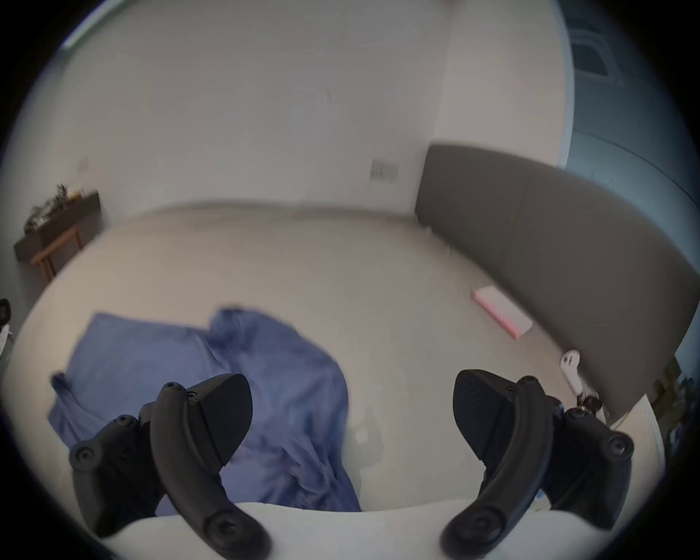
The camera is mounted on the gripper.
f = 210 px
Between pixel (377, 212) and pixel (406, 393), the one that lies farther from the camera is pixel (377, 212).
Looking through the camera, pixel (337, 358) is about 35.0 cm away.
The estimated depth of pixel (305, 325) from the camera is 40.2 cm.
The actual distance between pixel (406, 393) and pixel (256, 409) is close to 23.8 cm.
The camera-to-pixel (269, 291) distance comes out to 46.7 cm.
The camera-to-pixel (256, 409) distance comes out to 24.0 cm.
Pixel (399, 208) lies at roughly 127.7 cm from the camera.
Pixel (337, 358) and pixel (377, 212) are 104.0 cm apart.
